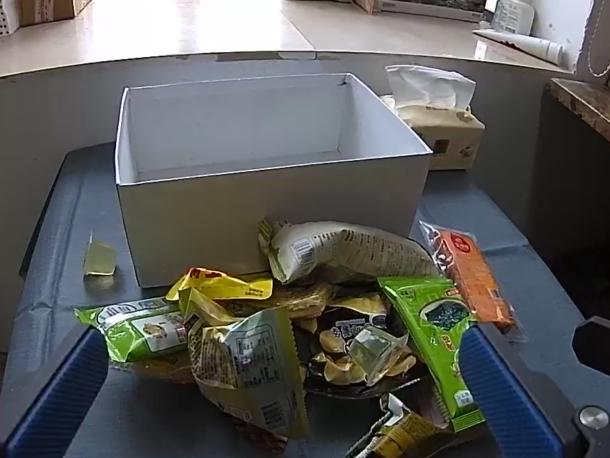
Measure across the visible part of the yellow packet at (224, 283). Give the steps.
Physical span ≈ 7.1 cm
Edges: (174, 284), (272, 283)
Span in pixels = √((272 - 174)² + (284 - 283)²) = 98 px
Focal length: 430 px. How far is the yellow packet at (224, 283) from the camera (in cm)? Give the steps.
Distance = focal length × physical span / span in pixels = 430 × 7.1 / 98 = 31.2 cm
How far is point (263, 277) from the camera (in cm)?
40.9
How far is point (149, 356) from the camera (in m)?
0.270
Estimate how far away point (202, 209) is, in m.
0.357
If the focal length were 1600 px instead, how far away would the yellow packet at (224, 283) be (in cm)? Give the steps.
Distance = focal length × physical span / span in pixels = 1600 × 7.1 / 98 = 115.9 cm
